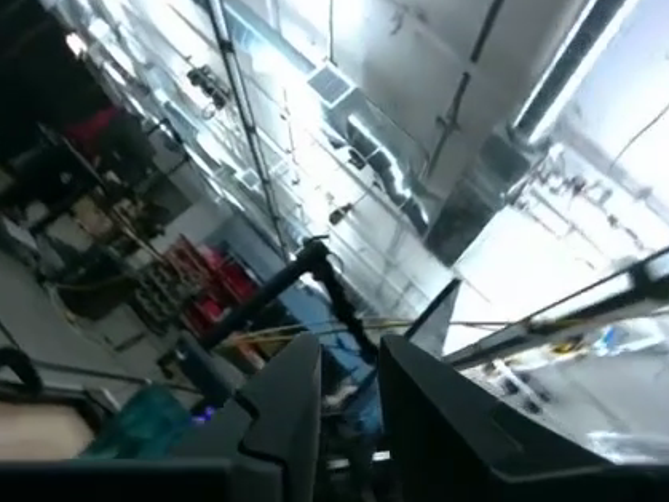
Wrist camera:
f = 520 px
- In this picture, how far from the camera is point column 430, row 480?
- 0.07m
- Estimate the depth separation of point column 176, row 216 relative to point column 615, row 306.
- 1.15m
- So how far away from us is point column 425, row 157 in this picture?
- 3.37m
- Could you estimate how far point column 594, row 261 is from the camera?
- 2.91m
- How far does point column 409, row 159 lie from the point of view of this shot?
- 3.51m
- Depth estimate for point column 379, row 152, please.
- 3.55m
